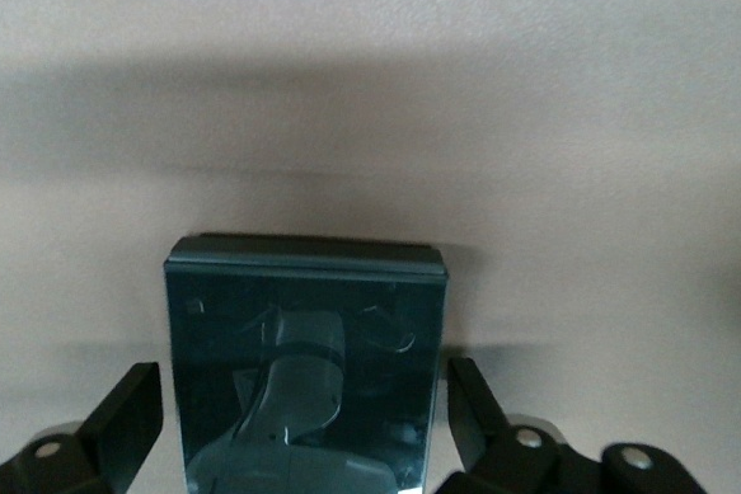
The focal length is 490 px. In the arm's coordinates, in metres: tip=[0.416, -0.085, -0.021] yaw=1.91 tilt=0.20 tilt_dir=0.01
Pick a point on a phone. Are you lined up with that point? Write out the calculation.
Phone: pixel (305, 375)
Where the gripper would land: (305, 370)
Offset right in the picture ≈ 0.004 m
Offset up in the picture ≈ 0.021 m
Picture right, in the arm's axes = (cos(yaw), sin(yaw)) = (cos(1.91), sin(1.91)) = (-0.333, 0.943)
Picture up, in the arm's axes = (-sin(yaw), cos(yaw)) = (-0.943, -0.333)
Move = offset right * picture right + offset up * picture up = 0.004 * (-0.333, 0.943) + 0.021 * (-0.943, -0.333) = (-0.021, -0.003) m
New position = tip + move = (0.416, -0.085) + (-0.021, -0.003) = (0.395, -0.088) m
Length of the move = sqrt((-0.021)^2 + (-0.003)^2) = 0.021 m
Lined up (within 0.02 m)? 0.021 >= 0.02, so no
